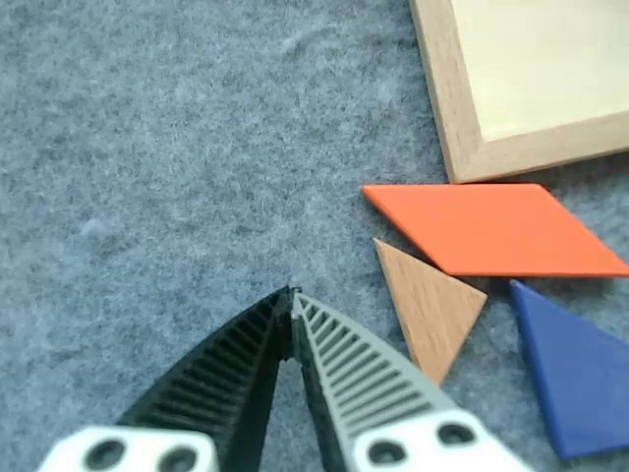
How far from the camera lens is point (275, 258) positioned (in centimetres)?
13.6

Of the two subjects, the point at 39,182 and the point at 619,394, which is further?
the point at 39,182

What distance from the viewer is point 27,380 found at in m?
0.14

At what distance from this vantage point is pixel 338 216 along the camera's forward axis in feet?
0.44

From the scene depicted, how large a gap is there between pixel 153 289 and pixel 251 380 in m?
0.06

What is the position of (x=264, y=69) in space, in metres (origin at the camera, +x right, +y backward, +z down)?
(-0.016, -0.140, -0.053)

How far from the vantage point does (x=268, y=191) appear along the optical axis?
0.14 meters

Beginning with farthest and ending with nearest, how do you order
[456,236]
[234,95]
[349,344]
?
[234,95] > [456,236] > [349,344]

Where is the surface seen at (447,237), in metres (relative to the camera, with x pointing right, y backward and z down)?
(0.036, -0.121, 0.000)

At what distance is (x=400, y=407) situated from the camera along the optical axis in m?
0.08

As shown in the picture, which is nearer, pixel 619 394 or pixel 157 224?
pixel 619 394

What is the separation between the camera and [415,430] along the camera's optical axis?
7.3 cm

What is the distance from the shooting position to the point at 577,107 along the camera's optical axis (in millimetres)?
123

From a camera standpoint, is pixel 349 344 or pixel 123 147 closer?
pixel 349 344

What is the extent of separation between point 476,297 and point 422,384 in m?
0.04

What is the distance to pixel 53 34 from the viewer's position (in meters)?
0.15

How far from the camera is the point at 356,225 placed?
13.3 centimetres

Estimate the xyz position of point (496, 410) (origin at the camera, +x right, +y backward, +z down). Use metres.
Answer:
(0.051, -0.125, 0.049)

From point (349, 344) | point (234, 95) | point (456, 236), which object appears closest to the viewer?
point (349, 344)

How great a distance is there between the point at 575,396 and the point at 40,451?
0.518 ft

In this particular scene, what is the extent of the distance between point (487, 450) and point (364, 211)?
0.254ft

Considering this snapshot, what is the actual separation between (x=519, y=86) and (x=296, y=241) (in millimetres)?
78

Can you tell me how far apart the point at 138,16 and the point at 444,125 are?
4.16 inches
